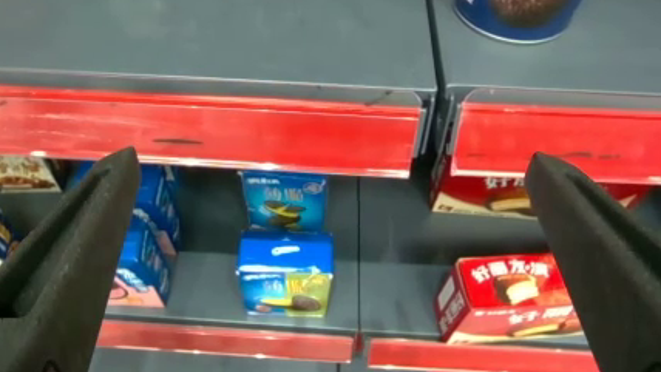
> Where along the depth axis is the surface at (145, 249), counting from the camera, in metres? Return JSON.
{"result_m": 0.510}
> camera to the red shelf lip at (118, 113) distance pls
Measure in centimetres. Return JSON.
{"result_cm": 26.9}
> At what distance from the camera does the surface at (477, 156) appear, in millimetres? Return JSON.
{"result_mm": 300}
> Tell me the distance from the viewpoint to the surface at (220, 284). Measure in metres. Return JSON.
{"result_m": 0.607}
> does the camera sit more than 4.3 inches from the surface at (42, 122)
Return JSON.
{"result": true}
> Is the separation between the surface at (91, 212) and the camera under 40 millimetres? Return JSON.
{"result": false}
